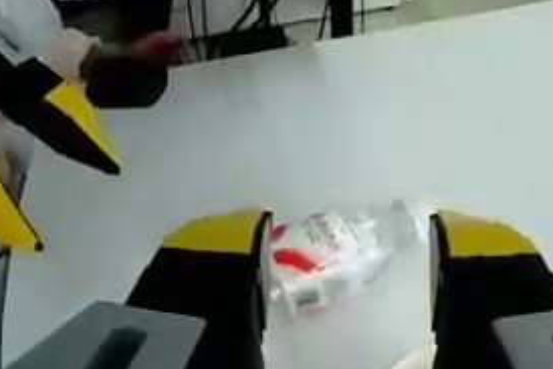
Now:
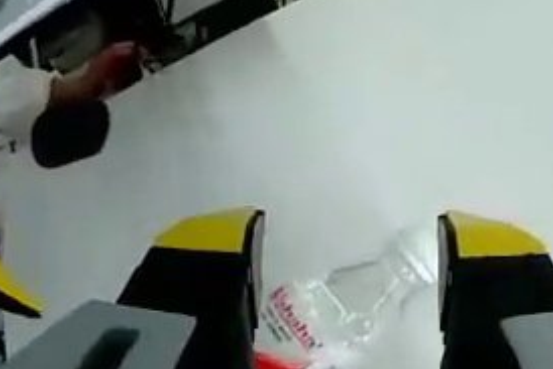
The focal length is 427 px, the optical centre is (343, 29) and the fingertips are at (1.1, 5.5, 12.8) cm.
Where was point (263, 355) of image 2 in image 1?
[289, 249]
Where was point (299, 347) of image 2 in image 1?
[324, 249]
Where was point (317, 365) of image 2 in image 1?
[335, 267]
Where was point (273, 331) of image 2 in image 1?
[307, 231]
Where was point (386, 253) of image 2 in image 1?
[391, 210]
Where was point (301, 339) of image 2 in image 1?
[328, 243]
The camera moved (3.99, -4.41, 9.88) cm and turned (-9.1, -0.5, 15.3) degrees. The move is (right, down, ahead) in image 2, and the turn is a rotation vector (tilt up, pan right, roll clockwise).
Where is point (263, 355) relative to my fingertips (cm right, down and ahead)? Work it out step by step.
Match in image 1: (289, 249)
Lens distortion: too large to triangulate
Estimated depth ≈ 13.9 cm
Right of the camera ≈ -3.4 cm
Down from the camera ≈ 13.8 cm
From the fingertips = (right, down, depth) - fingertips = (-3.4, 13.8, 13.9) - (1.1, 5.5, 12.8) = (-4.5, 8.3, 1.1) cm
Would the fingertips close on that exact spot? no
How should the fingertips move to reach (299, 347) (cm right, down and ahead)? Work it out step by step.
Match in image 1: (324, 249)
Lens distortion: too large to triangulate
Estimated depth ≈ 14.1 cm
Right of the camera ≈ -1.8 cm
Down from the camera ≈ 13.3 cm
From the fingertips = (right, down, depth) - fingertips = (-1.8, 13.3, 14.1) - (1.1, 5.5, 12.8) = (-2.9, 7.8, 1.3) cm
Would the fingertips close on that exact spot? no
